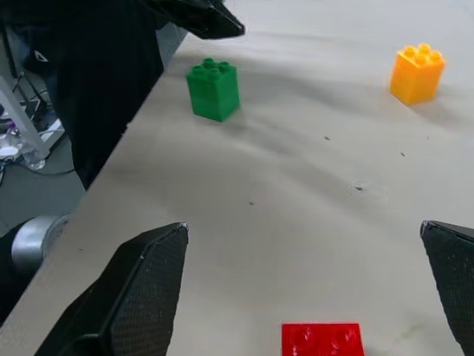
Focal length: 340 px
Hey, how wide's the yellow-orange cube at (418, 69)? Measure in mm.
41 millimeters
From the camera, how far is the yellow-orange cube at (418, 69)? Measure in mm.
285 millimeters
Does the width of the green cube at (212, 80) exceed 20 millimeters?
yes
